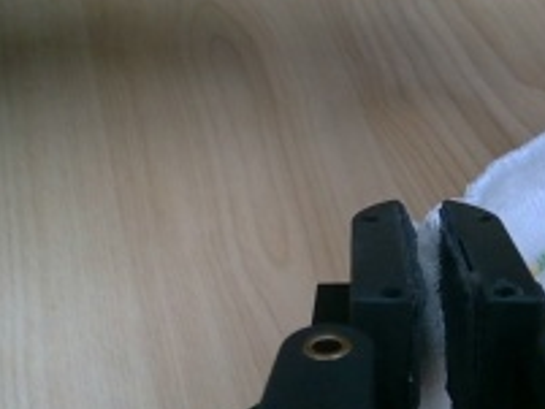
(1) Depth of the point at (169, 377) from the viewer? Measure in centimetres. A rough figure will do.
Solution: About 17 centimetres.
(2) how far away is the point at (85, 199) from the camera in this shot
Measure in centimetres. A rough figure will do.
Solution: That's 20 centimetres.
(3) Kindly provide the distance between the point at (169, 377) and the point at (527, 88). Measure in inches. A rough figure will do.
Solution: That's roughly 7 inches.
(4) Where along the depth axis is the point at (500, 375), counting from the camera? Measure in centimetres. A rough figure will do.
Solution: Estimated at 7 centimetres.
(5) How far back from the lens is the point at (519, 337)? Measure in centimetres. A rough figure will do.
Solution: 7 centimetres, roughly.
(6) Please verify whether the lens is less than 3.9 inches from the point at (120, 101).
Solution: No.
